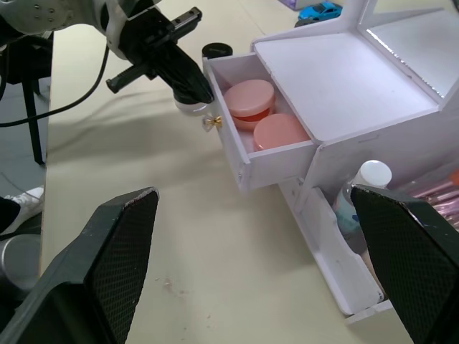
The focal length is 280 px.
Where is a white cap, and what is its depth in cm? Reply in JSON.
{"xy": [375, 173], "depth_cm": 20.8}
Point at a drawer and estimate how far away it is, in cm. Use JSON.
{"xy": [267, 168], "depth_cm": 23.0}
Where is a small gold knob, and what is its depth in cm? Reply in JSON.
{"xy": [209, 122], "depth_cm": 28.0}
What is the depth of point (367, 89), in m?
0.261
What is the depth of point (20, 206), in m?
1.057
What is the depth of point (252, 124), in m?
0.277
